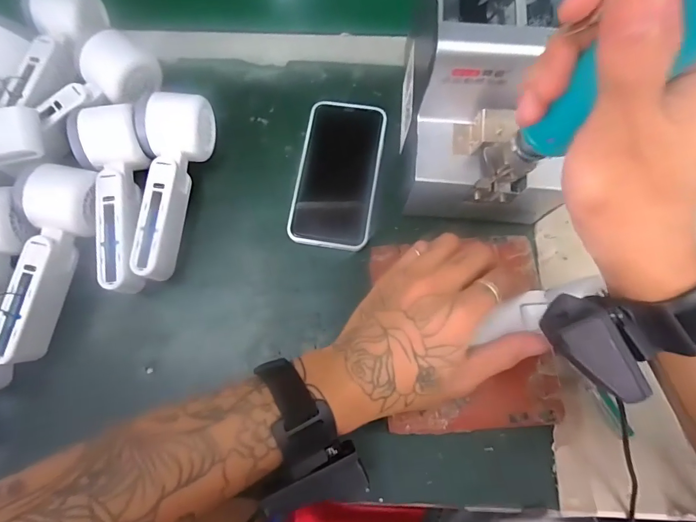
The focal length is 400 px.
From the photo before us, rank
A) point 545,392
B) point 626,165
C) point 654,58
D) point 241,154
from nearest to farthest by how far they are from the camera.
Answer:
point 654,58 → point 626,165 → point 545,392 → point 241,154

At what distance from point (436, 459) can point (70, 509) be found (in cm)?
24.9

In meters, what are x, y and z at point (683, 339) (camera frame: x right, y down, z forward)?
(0.173, 0.041, 0.213)

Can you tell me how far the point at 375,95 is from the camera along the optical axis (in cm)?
40.5

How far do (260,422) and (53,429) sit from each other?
22.4 cm

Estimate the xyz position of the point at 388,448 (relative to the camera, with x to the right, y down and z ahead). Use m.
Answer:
(0.032, 0.150, 0.322)

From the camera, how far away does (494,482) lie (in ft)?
1.064

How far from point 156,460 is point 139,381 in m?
0.156

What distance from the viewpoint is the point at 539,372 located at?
30.4cm

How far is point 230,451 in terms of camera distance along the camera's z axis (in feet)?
0.727

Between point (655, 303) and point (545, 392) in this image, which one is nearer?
point (655, 303)

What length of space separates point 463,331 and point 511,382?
0.292 feet

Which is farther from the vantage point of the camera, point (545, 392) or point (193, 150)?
point (193, 150)

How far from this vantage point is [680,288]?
20.3 centimetres

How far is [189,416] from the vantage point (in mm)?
228

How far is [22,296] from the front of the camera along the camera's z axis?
310 mm

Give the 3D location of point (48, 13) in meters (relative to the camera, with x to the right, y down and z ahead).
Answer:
(-0.276, -0.228, 0.360)

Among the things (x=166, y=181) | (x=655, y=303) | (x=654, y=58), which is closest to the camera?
(x=654, y=58)

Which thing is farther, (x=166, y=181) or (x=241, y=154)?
(x=241, y=154)

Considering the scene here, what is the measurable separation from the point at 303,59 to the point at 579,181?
319mm

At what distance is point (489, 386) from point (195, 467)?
0.211 metres

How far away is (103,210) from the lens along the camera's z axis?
32.9 centimetres

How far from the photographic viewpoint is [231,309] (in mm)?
356
